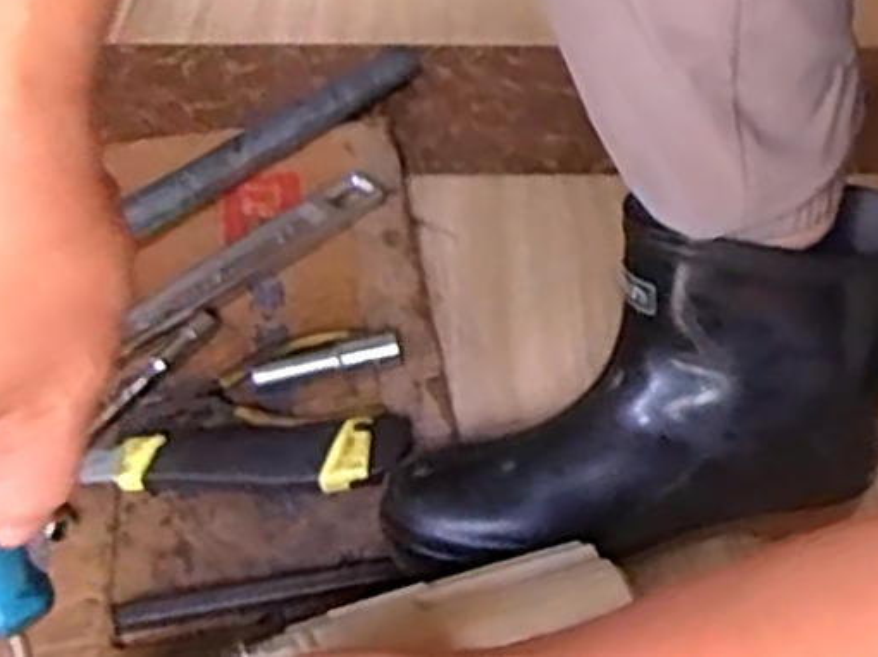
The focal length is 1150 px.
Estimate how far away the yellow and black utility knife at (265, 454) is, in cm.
57.6
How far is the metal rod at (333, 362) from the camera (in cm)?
62.9
